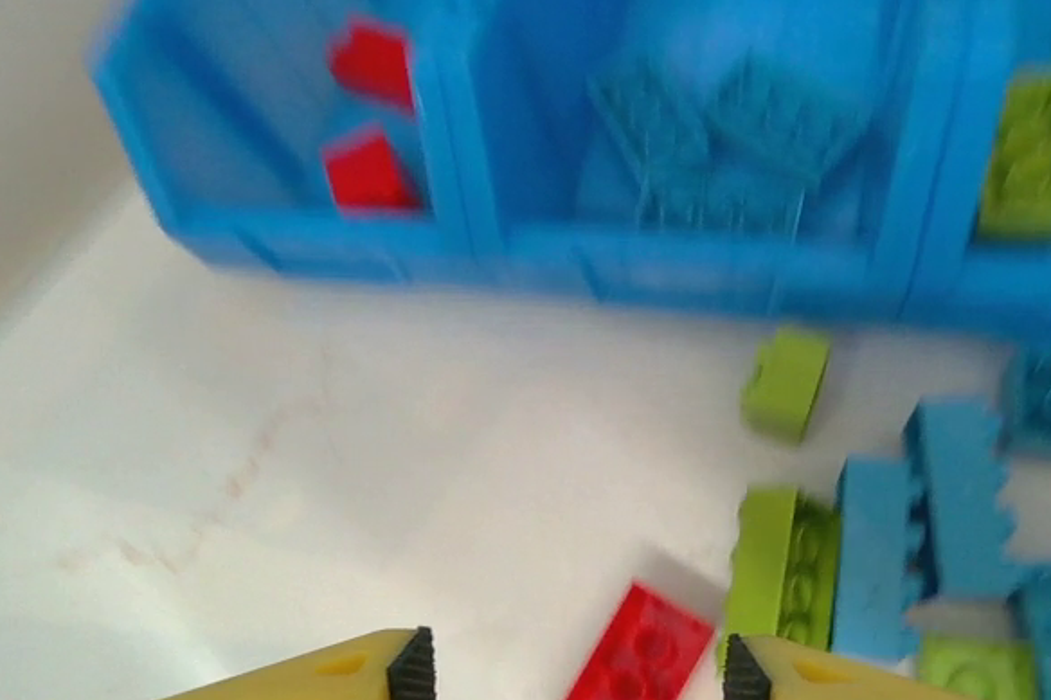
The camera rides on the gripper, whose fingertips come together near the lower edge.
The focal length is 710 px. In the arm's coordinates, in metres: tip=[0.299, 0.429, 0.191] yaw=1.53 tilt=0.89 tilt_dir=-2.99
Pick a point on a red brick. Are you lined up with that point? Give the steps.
Red brick: pixel (625, 681)
Spot straight below the gripper: (680, 693)
Error right in the image ≈ -0.018 m
Error up in the image ≈ 0.003 m
Image right, in the arm's axes = (cos(yaw), sin(yaw)) = (cos(1.53), sin(1.53)) = (0.041, 0.999)
Image up, in the arm's axes = (-sin(yaw), cos(yaw)) = (-0.999, 0.041)
Move = error right * image right + error up * image up = -0.018 * (0.041, 0.999) + 0.003 * (-0.999, 0.041) = (-0.004, -0.018) m
Target = tip + move = (0.299, 0.429) + (-0.004, -0.018) = (0.295, 0.411) m
Length of the move = sqrt((-0.004)^2 + (-0.018)^2) = 0.018 m
Lined up (within 0.02 m)? 0.018 < 0.02, so yes
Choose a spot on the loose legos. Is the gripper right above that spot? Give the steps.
Loose legos: pixel (880, 538)
Spot straight below the gripper: (680, 693)
Error right in the image ≈ 0.065 m
Error up in the image ≈ 0.045 m
Image right, in the arm's axes = (cos(yaw), sin(yaw)) = (cos(1.53), sin(1.53)) = (0.041, 0.999)
Image up, in the arm's axes = (-sin(yaw), cos(yaw)) = (-0.999, 0.041)
Move = error right * image right + error up * image up = 0.065 * (0.041, 0.999) + 0.045 * (-0.999, 0.041) = (-0.042, 0.067) m
Target = tip + move = (0.299, 0.429) + (-0.042, 0.067) = (0.257, 0.496) m
Length of the move = sqrt((-0.042)^2 + 0.067^2) = 0.079 m
Lined up (within 0.02 m)? 0.079 >= 0.02, so no
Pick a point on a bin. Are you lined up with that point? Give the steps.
Bin: pixel (538, 261)
Spot straight below the gripper: (680, 693)
Error right in the image ≈ -0.041 m
Error up in the image ≈ 0.146 m
Image right, in the arm's axes = (cos(yaw), sin(yaw)) = (cos(1.53), sin(1.53)) = (0.041, 0.999)
Image up, in the arm's axes = (-sin(yaw), cos(yaw)) = (-0.999, 0.041)
Move = error right * image right + error up * image up = -0.041 * (0.041, 0.999) + 0.146 * (-0.999, 0.041) = (-0.148, -0.035) m
Target = tip + move = (0.299, 0.429) + (-0.148, -0.035) = (0.151, 0.394) m
Length of the move = sqrt((-0.148)^2 + (-0.035)^2) = 0.152 m
Lined up (within 0.02 m)? 0.152 >= 0.02, so no
